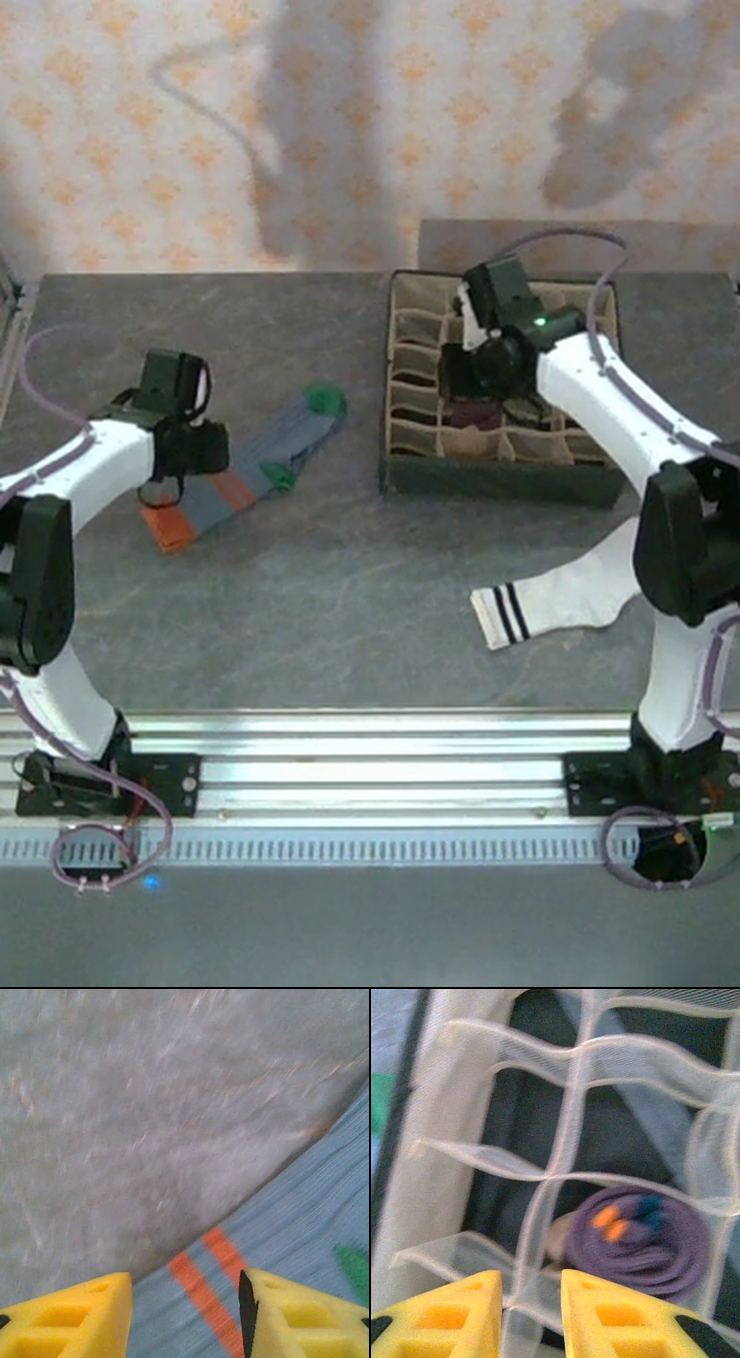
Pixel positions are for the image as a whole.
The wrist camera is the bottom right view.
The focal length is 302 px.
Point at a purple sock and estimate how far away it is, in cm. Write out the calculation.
Position in the image: (635, 1243)
Edge pixels: (575, 1216), (707, 1262)
Apparent span = sqrt((707 - 575)^2 + (1262 - 1216)^2) = 140 px
Actual span: about 5.9 cm
Distance from the camera = focal length * actual span / apparent span = 302 * 5.9 / 140 = 12.7 cm
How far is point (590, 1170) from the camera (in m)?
0.222
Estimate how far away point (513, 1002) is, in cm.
23.6
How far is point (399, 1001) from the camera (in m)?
0.269
